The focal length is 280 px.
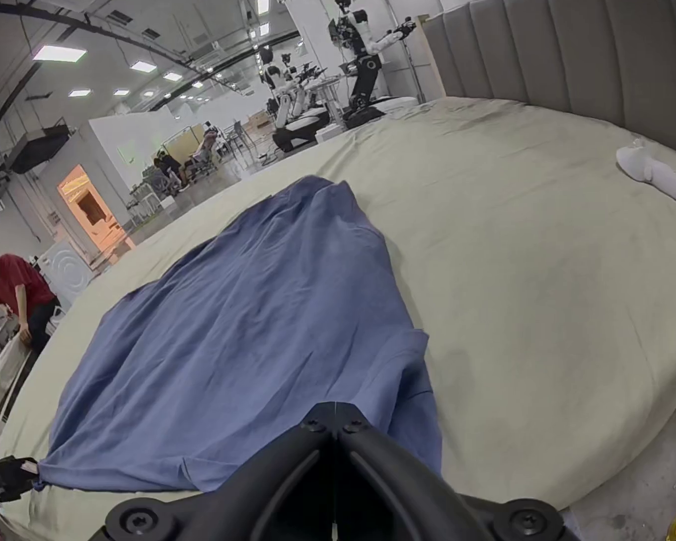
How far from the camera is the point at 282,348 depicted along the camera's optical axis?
0.248m

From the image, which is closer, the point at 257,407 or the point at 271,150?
the point at 257,407

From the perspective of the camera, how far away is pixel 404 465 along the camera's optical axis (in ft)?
0.211

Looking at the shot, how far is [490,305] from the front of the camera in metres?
0.205

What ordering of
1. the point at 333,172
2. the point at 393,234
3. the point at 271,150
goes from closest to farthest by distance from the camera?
the point at 393,234 → the point at 333,172 → the point at 271,150

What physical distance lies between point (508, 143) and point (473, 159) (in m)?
0.098

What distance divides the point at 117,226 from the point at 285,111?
580.3cm

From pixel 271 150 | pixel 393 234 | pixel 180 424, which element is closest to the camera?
pixel 180 424

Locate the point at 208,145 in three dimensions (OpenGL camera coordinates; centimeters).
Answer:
(-315.5, 311.6, -608.3)

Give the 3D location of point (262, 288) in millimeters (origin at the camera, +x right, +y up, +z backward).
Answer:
(-92, -21, -336)

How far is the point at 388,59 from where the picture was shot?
314.5 centimetres

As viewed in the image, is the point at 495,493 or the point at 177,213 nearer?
the point at 495,493

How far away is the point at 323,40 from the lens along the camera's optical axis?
4.617 meters

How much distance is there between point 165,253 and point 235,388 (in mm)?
621

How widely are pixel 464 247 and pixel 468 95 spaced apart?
3.044 ft

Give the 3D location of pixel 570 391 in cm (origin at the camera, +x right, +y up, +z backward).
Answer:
(14.8, -7.3, -12.8)

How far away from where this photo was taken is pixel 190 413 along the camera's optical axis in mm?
224

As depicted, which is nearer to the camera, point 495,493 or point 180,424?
point 495,493

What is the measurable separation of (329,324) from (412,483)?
187 millimetres

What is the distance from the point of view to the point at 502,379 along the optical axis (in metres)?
0.157

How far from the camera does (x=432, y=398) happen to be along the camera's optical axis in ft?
0.540

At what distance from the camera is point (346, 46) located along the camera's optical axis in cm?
213.0

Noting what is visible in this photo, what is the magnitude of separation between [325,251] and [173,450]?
0.894 feet
